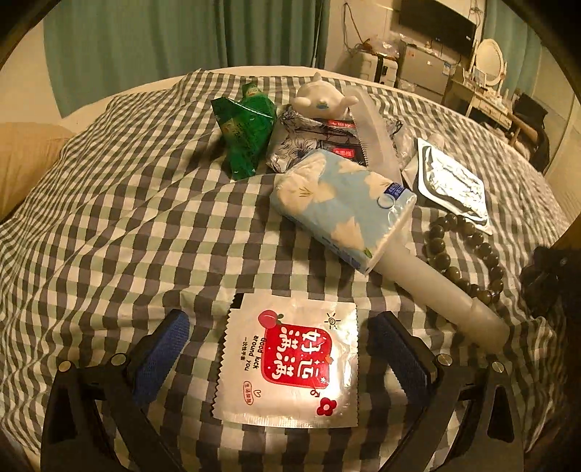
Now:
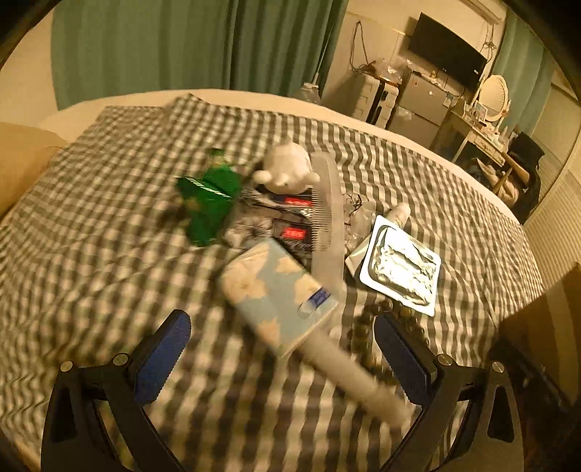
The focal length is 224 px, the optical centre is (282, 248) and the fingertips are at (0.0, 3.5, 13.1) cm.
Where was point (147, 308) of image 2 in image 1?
[182, 246]
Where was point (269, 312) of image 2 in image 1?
[342, 214]
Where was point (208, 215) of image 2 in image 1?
[248, 142]
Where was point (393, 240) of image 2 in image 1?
[439, 157]
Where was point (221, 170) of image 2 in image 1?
[258, 97]
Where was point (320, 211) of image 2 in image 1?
[364, 132]
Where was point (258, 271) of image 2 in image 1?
[318, 177]
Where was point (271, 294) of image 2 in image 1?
[340, 194]
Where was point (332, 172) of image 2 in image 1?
[366, 100]
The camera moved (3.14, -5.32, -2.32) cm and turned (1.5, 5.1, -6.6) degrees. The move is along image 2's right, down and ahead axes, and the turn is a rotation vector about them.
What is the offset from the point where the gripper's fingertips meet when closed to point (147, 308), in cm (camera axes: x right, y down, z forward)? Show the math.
In image 1: (182, 246)
Lens distortion: too large to triangulate
Depth by eye ≈ 14.6 cm
Right of the camera ≈ -10.5 cm
Down from the camera ≈ 4.6 cm
From the fingertips = (right, down, depth) - fingertips = (-10.5, 4.6, 14.6) - (0.0, 3.5, 13.1) = (-10.5, 1.1, 1.5) cm
Between the fingers? no
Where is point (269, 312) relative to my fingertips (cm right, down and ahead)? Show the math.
In image 1: (342, 214)
Lens distortion: small
Corrected for the turn = (342, 214) rotated by (-1.5, -5.1, 6.6) degrees = (324, 226)
Shift in y = 226 - 312 = -86 px
Pixels from centre = 226 - 248 = -22 px
Depth = (focal length × move down - pixels from centre × move ahead) / shift = (224 × (-5.32) - (-22) × (-2.32)) / (-86) = (-1191.68 - 51.04) / (-86) = -1242.72 / (-86) = 14.5 cm
Right of the camera = (x - centre x) × depth / focal length = (269 - 282) × 14.5 / 224 = -0.8 cm
Down from the camera = (y - centre y) × depth / focal length = (312 - 248) × 14.5 / 224 = 4.1 cm
From the fingertips = (right, down, depth) - fingertips = (-0.8, 4.1, 14.5) - (0.0, 3.5, 13.1) = (-0.8, 0.6, 1.4) cm
Between the fingers? maybe
